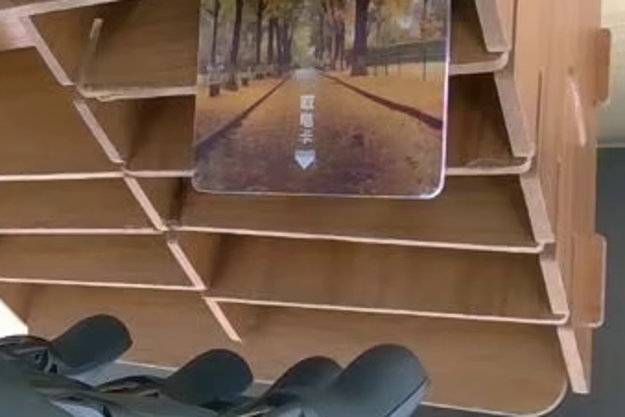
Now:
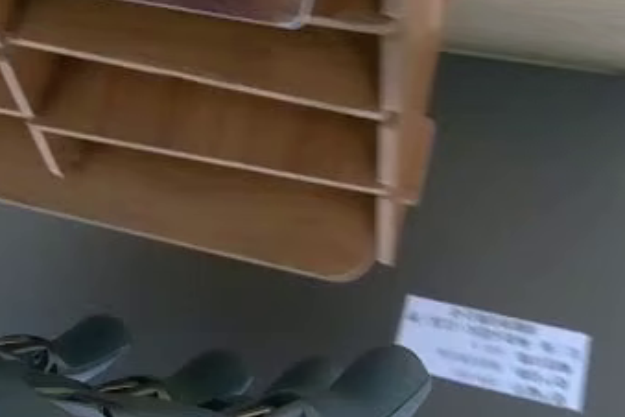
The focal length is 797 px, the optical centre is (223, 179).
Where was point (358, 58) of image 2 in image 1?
[502, 197]
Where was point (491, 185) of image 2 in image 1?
out of view
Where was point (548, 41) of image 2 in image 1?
out of view
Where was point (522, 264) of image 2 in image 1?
out of view
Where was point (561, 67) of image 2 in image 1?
out of view
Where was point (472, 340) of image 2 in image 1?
out of view
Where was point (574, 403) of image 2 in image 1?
out of view
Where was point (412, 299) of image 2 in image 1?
out of view
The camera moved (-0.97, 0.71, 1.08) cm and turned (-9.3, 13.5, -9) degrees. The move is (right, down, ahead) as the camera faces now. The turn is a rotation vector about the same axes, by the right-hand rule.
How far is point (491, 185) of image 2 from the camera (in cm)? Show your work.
Match in image 1: out of view, so can't triangulate
Depth ≈ 33.4 cm
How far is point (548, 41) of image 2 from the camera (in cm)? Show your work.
Match in image 1: out of view, so can't triangulate
Depth ≈ 35.4 cm
